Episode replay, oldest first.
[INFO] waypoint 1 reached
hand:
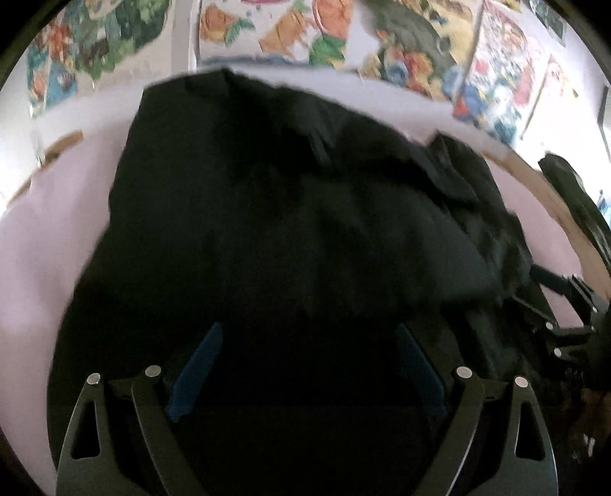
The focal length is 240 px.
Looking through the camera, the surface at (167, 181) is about 14cm away.
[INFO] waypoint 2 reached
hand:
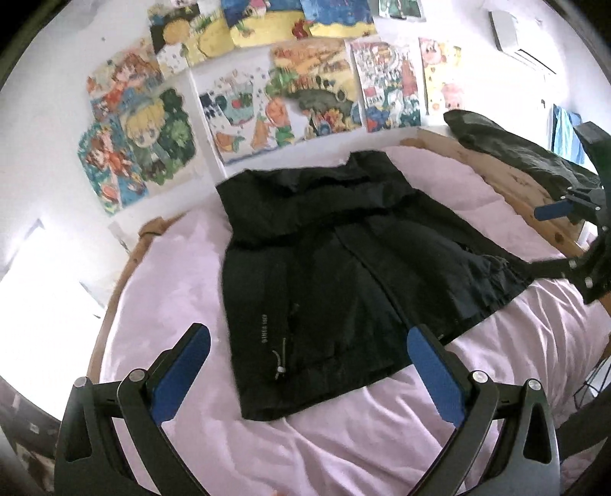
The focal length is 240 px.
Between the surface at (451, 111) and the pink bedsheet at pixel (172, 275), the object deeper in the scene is the surface at (451, 111).
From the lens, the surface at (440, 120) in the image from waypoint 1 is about 39cm away.
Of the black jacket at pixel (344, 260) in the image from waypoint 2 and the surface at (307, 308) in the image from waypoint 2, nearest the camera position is the surface at (307, 308) in the image from waypoint 2.
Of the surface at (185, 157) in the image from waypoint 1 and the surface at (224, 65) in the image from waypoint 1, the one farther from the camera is the surface at (224, 65) in the image from waypoint 1.
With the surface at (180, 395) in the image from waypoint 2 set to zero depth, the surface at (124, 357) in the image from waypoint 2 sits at 20cm.
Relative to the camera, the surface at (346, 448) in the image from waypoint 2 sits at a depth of 17cm.
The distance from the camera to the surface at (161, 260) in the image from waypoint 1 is 12cm.
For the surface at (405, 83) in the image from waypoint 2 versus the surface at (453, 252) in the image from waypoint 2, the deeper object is the surface at (405, 83) in the image from waypoint 2.
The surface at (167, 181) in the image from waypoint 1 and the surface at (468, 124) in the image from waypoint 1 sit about 62cm from each other.
